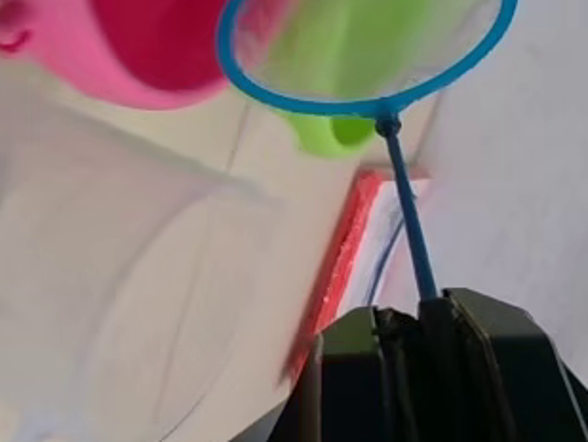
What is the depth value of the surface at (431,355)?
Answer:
0.074m
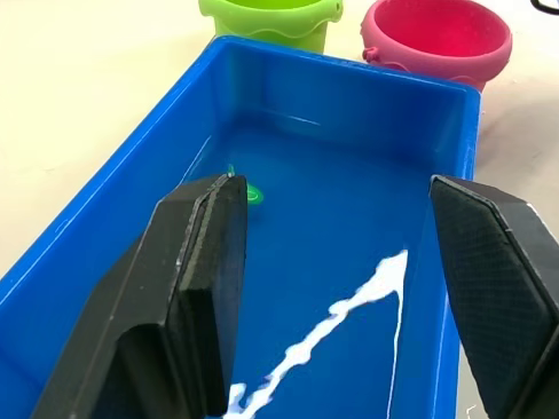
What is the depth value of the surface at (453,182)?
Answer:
0.087m
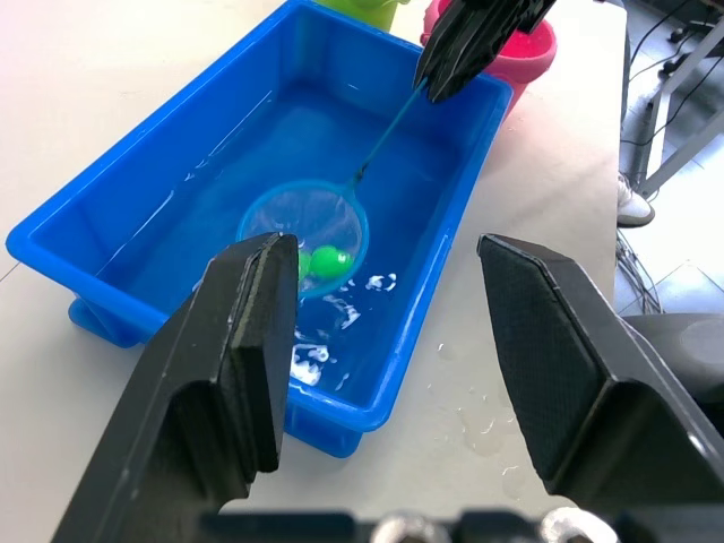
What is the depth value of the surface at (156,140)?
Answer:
0.246m
